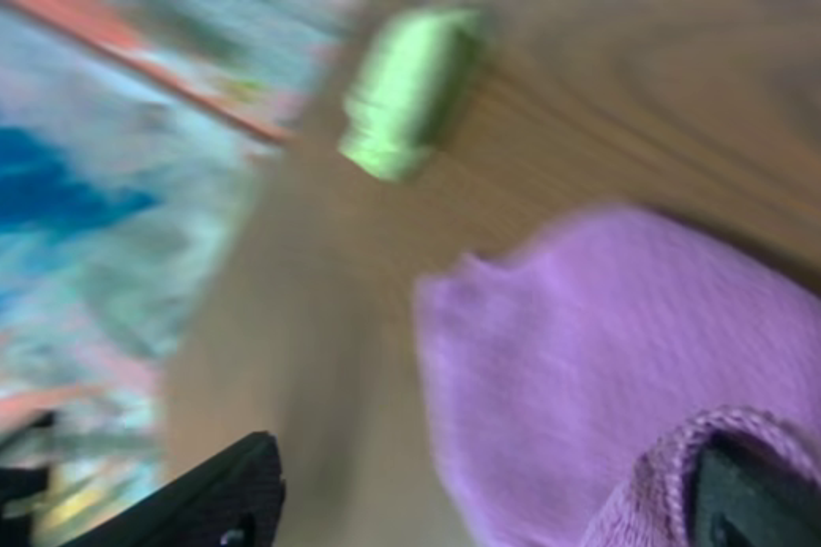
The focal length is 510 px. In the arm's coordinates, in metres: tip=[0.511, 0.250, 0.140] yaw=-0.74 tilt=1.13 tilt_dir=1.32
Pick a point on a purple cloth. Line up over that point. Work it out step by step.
Purple cloth: pixel (618, 345)
Going straight down, the gripper lands at: (761, 514)
Offset right in the picture ≈ -0.043 m
Offset up in the picture ≈ 0.073 m
Picture right, in the arm's axes = (cos(yaw), sin(yaw)) = (cos(-0.74), sin(-0.74)) = (0.738, -0.674)
Picture up, in the arm's axes = (-sin(yaw), cos(yaw)) = (0.674, 0.738)
Move = offset right × picture right + offset up × picture up = -0.043 × (0.738, -0.674) + 0.073 × (0.674, 0.738) = (0.017, 0.083) m
Goal = tip + move = (0.511, 0.250) + (0.017, 0.083) = (0.528, 0.333) m
Distance to move = √(0.017² + 0.083²) = 0.085 m
Lined up already (within 0.02 m)? 0.085 ≥ 0.02, so no
